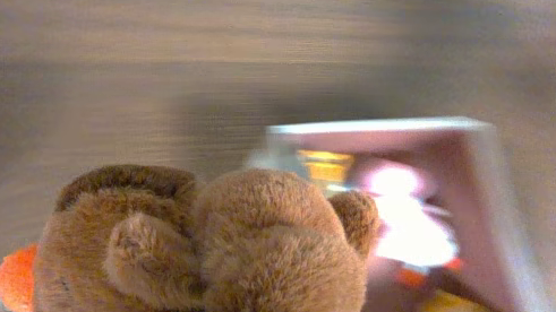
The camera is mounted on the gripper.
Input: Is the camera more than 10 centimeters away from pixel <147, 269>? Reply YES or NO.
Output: NO
